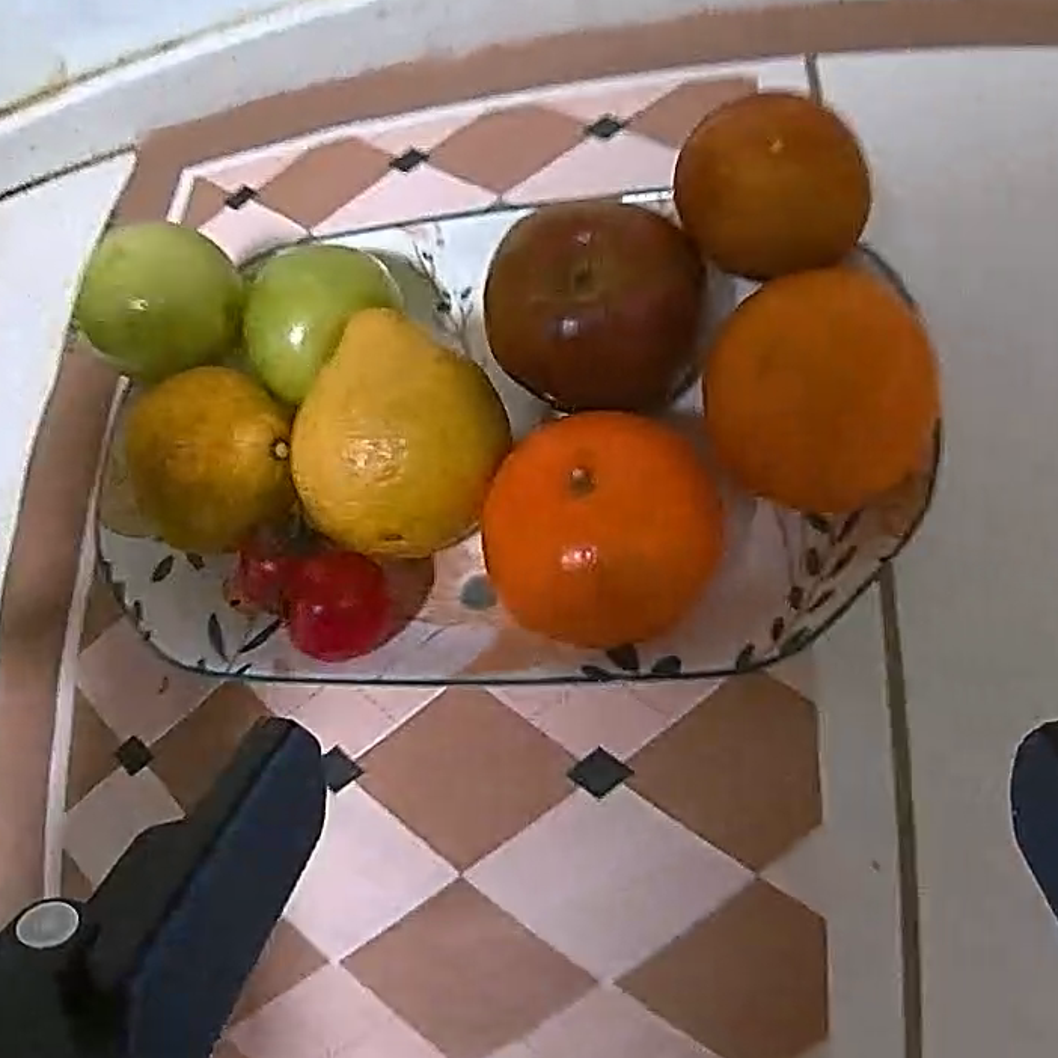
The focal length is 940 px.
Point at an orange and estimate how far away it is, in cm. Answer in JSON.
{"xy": [599, 520], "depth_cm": 22.2}
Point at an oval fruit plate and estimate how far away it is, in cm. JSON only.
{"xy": [791, 568], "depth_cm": 25.4}
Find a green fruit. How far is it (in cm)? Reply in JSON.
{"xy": [155, 296], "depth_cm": 26.1}
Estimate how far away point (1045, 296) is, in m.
0.291
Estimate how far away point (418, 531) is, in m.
0.241
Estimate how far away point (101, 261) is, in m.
0.262
